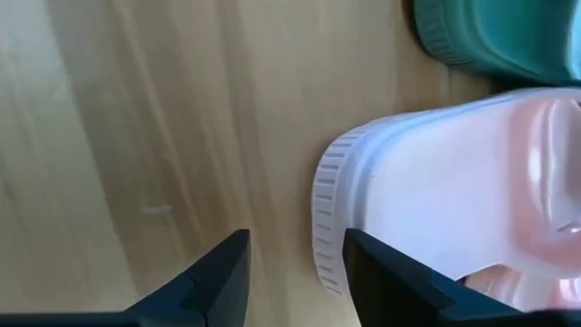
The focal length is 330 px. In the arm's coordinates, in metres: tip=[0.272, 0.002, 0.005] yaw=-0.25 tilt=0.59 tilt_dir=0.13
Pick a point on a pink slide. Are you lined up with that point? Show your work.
Pink slide: pixel (450, 195)
Going straight down, the gripper lands at: (272, 229)
Gap right in the image ~ 0.070 m
Gap up in the image ~ 0.011 m
Image right, in the arm's axes = (cos(yaw), sin(yaw)) = (cos(-0.25), sin(-0.25)) = (0.969, -0.247)
Image up, in the arm's axes = (-sin(yaw), cos(yaw)) = (0.247, 0.969)
Move = gap right * image right + gap up * image up = 0.070 * (0.969, -0.247) + 0.011 * (0.247, 0.969) = (0.071, -0.007) m
Target = tip + move = (0.272, 0.002) + (0.071, -0.007) = (0.343, -0.005) m
Distance to move = sqrt(0.071**2 + (-0.007)**2) = 0.071 m
Lined up (within 0.02 m)? 0.071 >= 0.02, so no
